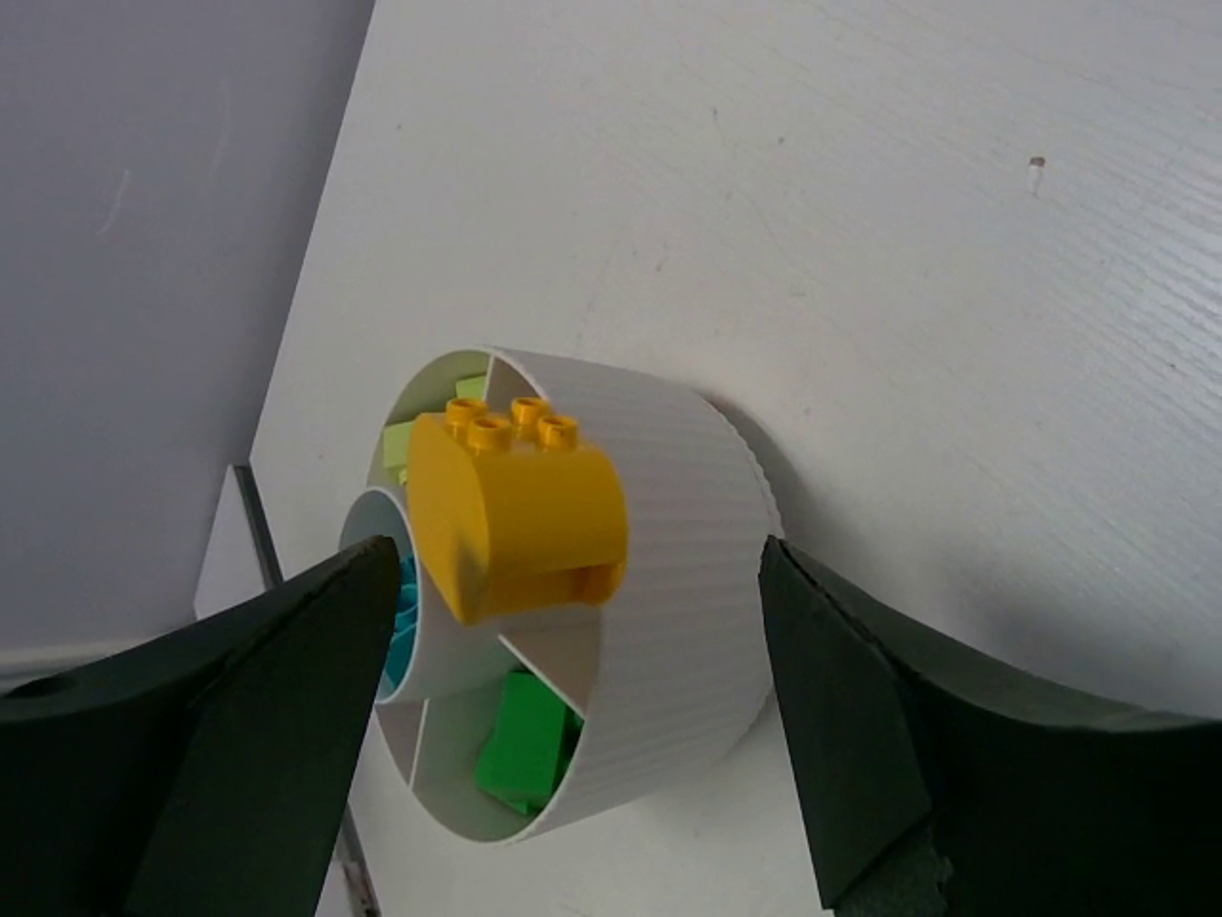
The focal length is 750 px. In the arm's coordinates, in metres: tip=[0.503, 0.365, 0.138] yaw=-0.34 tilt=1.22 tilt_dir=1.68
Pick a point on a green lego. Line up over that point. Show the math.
Green lego: at (527, 753)
Spot straight below the gripper: (879, 557)
Error right in the image ≈ -0.061 m
Error up in the image ≈ -0.056 m
Image right, in the arm's axes = (cos(yaw), sin(yaw)) = (cos(-0.34), sin(-0.34)) = (0.943, -0.333)
Image up, in the arm's axes = (-sin(yaw), cos(yaw)) = (0.333, 0.943)
Move = error right × image right + error up × image up = -0.061 × (0.943, -0.333) + (-0.056) × (0.333, 0.943) = (-0.076, -0.032) m
New position = tip + move = (0.503, 0.365) + (-0.076, -0.032) = (0.427, 0.333) m
Length of the move = √((-0.076)² + (-0.032)²) = 0.082 m
Lined up already (within 0.02 m)? 0.082 ≥ 0.02, so no
